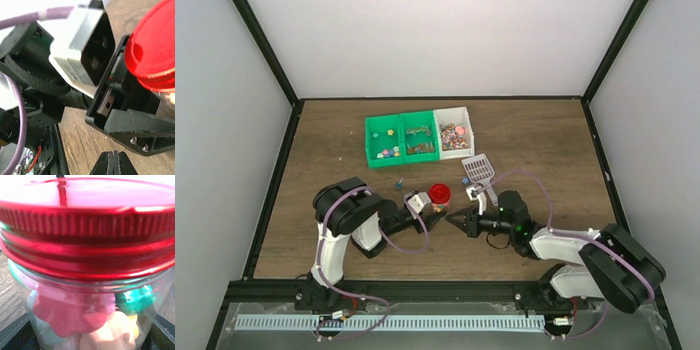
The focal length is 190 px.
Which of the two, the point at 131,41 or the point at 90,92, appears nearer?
the point at 131,41

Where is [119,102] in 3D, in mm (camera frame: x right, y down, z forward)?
(30, 14, 173)

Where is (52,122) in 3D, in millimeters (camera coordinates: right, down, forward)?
(-49, 50, 275)

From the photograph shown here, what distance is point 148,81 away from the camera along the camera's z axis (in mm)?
97

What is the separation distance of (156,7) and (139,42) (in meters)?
0.03

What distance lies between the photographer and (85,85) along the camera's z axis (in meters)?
0.16

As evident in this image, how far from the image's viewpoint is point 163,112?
0.22 m

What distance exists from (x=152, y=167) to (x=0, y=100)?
8.18 inches

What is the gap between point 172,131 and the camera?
0.12 m

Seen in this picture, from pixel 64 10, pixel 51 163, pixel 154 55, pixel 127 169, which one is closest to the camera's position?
pixel 127 169

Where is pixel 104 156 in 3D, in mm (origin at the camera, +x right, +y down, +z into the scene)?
(7, 31, 83)

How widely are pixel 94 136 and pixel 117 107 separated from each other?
0.15m

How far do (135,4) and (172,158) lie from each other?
38.1cm

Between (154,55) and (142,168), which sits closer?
(154,55)

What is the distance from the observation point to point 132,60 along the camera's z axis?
10.6cm

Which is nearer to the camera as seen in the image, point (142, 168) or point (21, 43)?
point (21, 43)

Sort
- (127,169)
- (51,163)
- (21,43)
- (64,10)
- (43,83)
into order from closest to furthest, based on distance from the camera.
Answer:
(127,169), (64,10), (21,43), (43,83), (51,163)

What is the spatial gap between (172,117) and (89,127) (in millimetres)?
163

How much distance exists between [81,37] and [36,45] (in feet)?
0.28

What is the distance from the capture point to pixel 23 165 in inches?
18.19

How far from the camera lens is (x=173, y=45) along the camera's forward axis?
0.285 feet

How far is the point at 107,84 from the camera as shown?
0.17 m

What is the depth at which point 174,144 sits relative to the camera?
0.480ft
